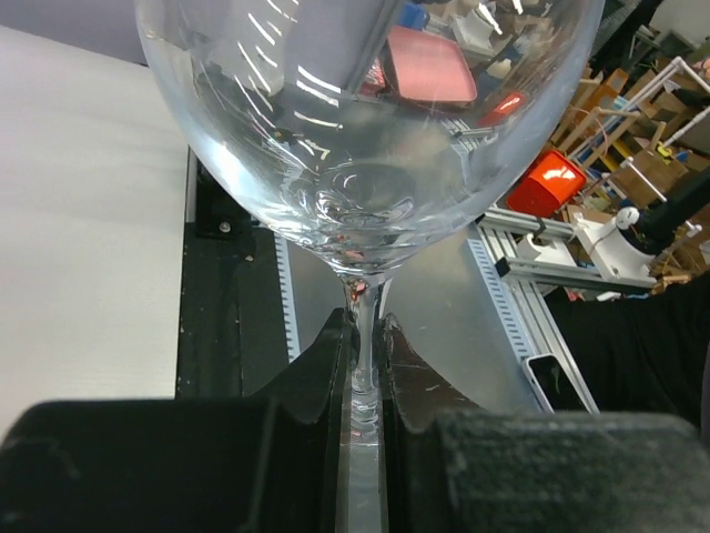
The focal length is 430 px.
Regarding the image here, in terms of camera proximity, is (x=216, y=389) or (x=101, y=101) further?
(x=101, y=101)

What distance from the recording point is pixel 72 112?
562 mm

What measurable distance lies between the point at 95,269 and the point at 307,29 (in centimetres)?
45.6

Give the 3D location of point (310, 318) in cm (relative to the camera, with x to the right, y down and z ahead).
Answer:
(-6.1, 6.2, 52.7)

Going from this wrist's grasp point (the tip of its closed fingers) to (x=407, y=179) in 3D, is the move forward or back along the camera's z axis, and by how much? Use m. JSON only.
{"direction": "back", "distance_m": 0.050}

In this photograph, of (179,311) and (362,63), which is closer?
(362,63)

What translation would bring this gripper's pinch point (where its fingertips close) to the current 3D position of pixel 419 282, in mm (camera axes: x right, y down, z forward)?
(88, 4, 501)

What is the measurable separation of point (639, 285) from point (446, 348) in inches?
20.79

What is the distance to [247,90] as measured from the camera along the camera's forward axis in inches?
3.69

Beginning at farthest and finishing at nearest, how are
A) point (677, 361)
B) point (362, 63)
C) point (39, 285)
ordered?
point (677, 361) → point (39, 285) → point (362, 63)

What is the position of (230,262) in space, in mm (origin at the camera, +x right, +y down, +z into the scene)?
(-158, -6, 523)

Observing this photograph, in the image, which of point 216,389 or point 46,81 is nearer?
point 216,389

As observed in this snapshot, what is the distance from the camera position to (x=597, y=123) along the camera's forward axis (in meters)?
2.985

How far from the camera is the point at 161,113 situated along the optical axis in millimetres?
633

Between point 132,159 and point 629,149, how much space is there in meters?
3.572

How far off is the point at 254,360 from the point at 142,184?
271 millimetres

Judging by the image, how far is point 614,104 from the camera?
306.5 cm

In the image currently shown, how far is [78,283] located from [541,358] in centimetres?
60.8

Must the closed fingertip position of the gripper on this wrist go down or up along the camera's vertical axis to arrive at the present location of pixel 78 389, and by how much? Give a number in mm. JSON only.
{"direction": "down", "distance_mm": 88}

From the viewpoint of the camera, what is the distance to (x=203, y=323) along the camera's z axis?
0.463 m

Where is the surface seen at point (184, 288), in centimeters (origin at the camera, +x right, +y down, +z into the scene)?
(-19.5, 2.3, 47.9)

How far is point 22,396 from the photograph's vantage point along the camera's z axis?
1.175ft

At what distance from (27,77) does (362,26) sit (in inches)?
26.94

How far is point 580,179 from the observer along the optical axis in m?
2.751

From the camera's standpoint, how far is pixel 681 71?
10.322 feet

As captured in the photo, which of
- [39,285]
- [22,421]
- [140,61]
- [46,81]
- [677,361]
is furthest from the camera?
[677,361]

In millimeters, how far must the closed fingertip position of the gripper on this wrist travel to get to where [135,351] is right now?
353
